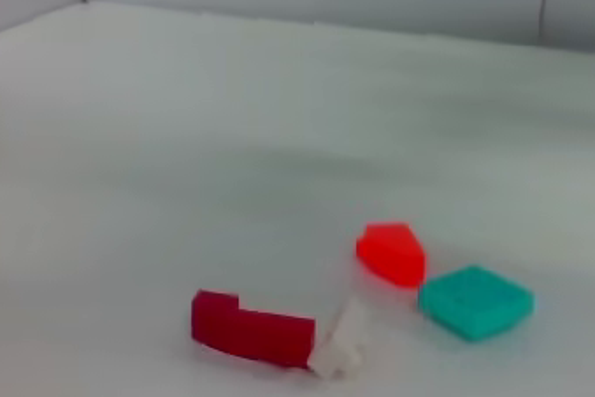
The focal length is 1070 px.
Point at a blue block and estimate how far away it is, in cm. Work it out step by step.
Pixel: (467, 301)
Edge pixels: (430, 281), (516, 324)
Size in pixels = √((516 - 430)² + (324 - 281)²) = 96 px
True size ≈ 3.6 cm
Depth = focal length · true size / size in pixels = 1070 · 3.6 / 96 = 40.1 cm
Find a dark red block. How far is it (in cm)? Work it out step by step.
Pixel: (262, 336)
Edge pixels: (191, 312), (312, 349)
Size in pixels = √((312 - 191)² + (349 - 312)²) = 127 px
True size ≈ 4.8 cm
Depth = focal length · true size / size in pixels = 1070 · 4.8 / 127 = 40.4 cm
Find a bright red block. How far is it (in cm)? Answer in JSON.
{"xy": [390, 248], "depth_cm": 44.3}
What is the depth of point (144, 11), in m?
0.920
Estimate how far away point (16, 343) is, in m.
0.389
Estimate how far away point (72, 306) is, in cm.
41.7
